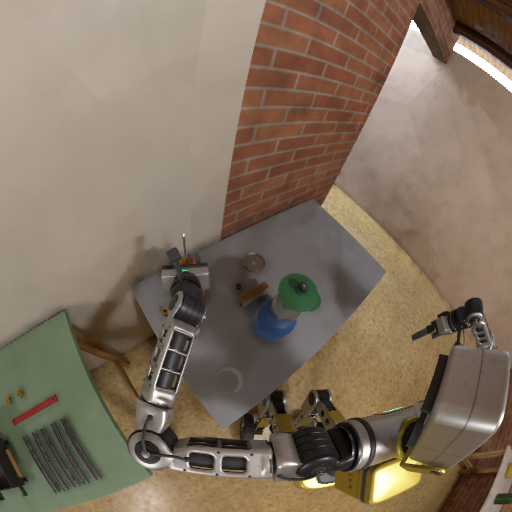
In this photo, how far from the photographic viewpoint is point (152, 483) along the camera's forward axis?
0.74 m

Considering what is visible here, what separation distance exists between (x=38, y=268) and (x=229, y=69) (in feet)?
2.42

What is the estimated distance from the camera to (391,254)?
2282 mm

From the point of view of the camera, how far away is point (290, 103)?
24.39 inches

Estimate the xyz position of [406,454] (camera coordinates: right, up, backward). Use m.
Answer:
(0.294, -0.388, -0.239)

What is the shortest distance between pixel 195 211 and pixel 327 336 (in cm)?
69.5

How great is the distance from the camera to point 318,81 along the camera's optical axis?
1.950 ft

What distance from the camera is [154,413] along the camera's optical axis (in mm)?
289

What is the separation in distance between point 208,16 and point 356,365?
201.6cm

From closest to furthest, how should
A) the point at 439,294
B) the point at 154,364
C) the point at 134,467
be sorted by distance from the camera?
1. the point at 154,364
2. the point at 134,467
3. the point at 439,294

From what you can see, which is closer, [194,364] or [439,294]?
[194,364]

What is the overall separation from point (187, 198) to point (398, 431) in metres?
0.85

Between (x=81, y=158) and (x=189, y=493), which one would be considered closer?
(x=81, y=158)

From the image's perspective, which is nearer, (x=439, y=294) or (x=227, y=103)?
(x=227, y=103)

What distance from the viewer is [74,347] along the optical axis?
1.704 ft

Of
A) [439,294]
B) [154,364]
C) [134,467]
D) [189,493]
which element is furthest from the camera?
[439,294]

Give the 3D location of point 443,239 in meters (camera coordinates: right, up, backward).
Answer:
(2.108, 0.186, -1.891)

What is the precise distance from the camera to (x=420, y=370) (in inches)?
59.54

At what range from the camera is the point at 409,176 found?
194.5cm

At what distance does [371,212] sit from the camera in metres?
2.56

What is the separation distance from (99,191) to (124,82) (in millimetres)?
267

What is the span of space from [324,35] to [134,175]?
710mm

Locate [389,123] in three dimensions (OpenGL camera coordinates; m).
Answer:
(1.446, 1.435, -1.822)
